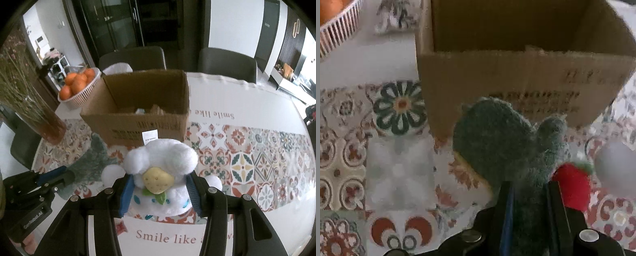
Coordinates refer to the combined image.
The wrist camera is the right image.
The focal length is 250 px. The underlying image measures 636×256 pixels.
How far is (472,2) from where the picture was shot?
301mm

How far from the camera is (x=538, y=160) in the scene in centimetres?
11.9

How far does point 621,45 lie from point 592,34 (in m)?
0.07

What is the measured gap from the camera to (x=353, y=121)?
33.6 cm

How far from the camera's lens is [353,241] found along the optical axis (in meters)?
0.26

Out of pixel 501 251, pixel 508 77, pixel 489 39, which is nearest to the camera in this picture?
pixel 501 251

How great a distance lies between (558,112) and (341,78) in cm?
34.7

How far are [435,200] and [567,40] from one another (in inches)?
12.14

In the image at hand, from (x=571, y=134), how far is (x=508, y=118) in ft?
0.77

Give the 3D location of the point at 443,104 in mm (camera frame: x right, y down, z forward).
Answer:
(-37, -24, 261)

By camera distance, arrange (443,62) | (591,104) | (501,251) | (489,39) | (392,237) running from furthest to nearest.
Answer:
(489,39)
(591,104)
(392,237)
(443,62)
(501,251)

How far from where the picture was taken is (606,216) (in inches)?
11.04

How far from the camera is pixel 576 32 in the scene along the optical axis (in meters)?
0.35

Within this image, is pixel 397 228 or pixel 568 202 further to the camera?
pixel 397 228

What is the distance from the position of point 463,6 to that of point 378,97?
180mm

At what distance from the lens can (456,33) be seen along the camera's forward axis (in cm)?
34.5

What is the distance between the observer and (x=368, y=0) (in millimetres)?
483

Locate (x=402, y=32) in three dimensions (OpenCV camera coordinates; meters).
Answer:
(-0.147, -0.174, 0.427)

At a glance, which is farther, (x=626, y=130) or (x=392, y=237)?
(x=626, y=130)

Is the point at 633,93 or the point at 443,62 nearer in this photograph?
the point at 443,62

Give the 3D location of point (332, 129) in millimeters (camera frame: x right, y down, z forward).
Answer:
(-219, 2, 328)

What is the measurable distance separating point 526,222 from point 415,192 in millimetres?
214

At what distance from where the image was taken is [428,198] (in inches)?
11.43
